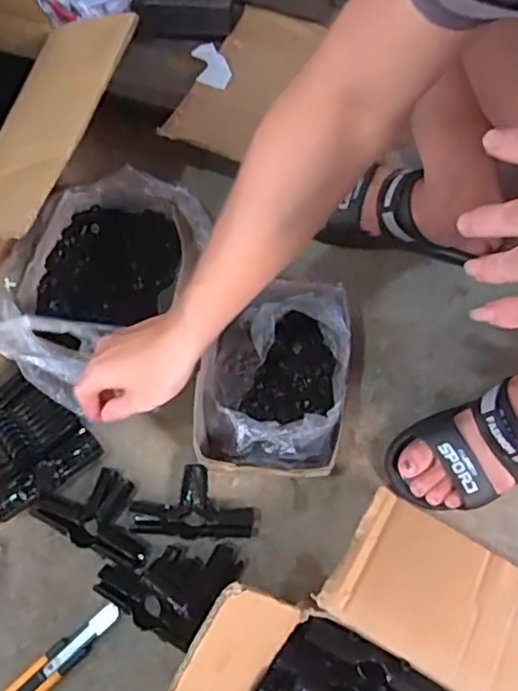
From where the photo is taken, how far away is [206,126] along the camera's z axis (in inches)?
29.91

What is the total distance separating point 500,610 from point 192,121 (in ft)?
2.036

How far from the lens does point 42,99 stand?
2.191 feet

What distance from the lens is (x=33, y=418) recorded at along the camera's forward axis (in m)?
0.724

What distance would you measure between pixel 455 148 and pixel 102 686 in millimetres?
665

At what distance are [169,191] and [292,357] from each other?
235mm

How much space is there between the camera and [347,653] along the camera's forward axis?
0.544m

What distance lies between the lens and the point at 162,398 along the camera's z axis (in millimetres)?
576

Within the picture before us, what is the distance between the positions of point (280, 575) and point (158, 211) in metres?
0.438

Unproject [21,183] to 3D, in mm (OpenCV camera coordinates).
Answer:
(-222, -150, 618)

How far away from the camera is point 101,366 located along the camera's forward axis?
0.573 metres

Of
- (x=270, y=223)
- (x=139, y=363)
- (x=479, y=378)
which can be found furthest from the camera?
(x=479, y=378)

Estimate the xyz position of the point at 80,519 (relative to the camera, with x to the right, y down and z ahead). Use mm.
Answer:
(-196, 191, 699)

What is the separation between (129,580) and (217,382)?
0.233 meters

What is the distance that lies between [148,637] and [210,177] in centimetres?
55.8

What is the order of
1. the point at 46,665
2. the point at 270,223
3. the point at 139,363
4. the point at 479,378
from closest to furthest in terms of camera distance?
1. the point at 270,223
2. the point at 139,363
3. the point at 46,665
4. the point at 479,378

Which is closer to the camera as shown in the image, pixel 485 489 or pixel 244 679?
pixel 244 679

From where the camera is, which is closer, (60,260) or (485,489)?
(485,489)

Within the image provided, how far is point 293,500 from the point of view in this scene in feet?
2.360

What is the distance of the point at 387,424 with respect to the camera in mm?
726

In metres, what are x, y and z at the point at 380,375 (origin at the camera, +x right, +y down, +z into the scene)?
(0.144, 0.036, 0.755)

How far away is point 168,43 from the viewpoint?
34.43 inches
